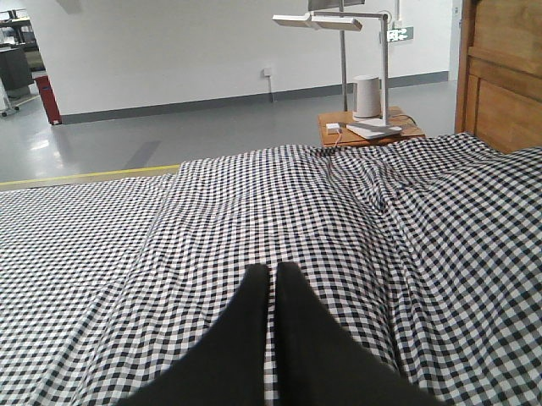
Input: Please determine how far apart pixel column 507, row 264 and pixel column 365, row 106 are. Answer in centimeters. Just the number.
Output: 129.0
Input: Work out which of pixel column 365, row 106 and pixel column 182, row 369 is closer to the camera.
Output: pixel column 182, row 369
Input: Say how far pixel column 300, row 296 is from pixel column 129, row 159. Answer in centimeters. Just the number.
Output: 348.1
